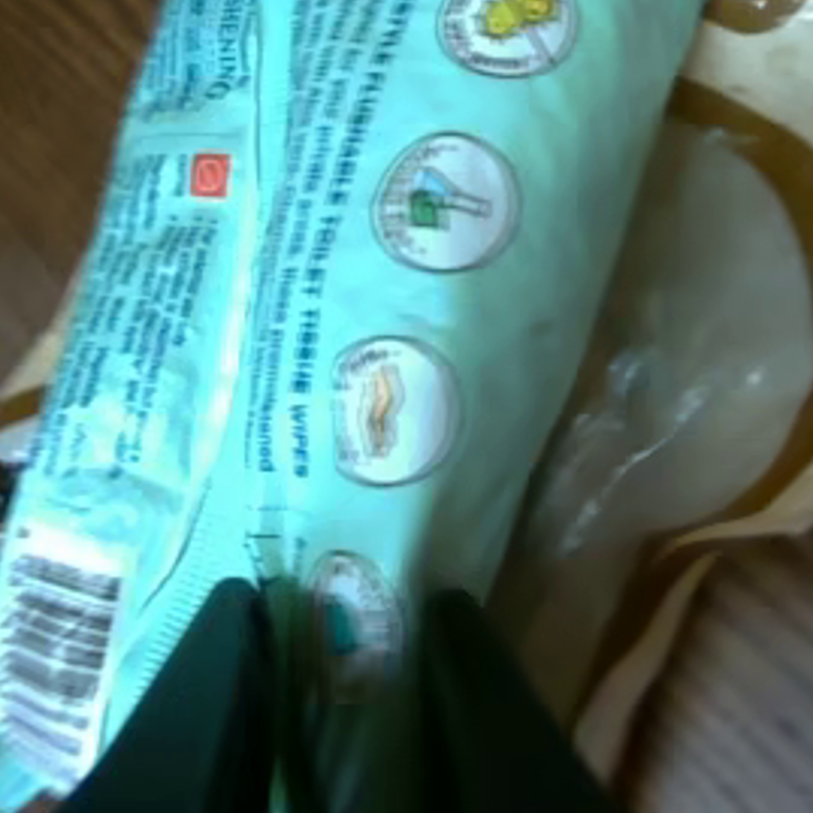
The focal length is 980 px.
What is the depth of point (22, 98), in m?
0.245
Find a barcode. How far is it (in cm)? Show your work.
Location: (52, 672)
Endpoints: (35, 762), (66, 562)
Size in the image = √((66 - 35)² + (762 - 562)²) = 202 px
True size ≈ 2.3 cm
Depth = focal length × true size / size in the image = 980 × 2.3 / 202 = 11.2 cm
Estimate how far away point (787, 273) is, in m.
0.101
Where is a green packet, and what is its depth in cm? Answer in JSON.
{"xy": [427, 25], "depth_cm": 9.8}
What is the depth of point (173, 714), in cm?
6.6
